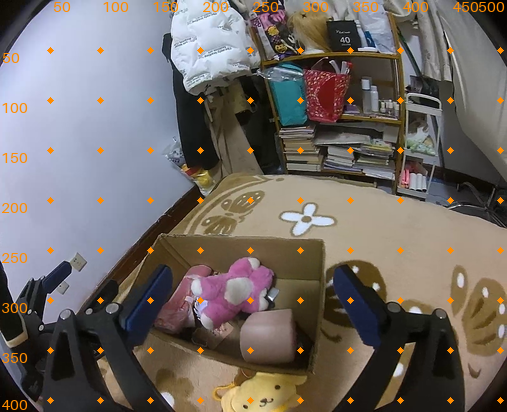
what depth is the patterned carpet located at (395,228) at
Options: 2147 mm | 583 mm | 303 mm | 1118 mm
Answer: 303 mm
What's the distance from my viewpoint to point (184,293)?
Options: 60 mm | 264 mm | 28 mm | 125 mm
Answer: 264 mm
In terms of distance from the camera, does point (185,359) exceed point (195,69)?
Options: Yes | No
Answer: No
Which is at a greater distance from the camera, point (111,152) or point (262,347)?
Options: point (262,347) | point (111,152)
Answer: point (111,152)
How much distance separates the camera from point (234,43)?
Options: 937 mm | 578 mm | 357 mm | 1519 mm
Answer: 578 mm
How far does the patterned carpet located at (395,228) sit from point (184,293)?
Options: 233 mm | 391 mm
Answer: 391 mm
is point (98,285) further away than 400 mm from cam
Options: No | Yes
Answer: Yes
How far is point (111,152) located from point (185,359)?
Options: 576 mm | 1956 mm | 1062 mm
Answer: 1062 mm
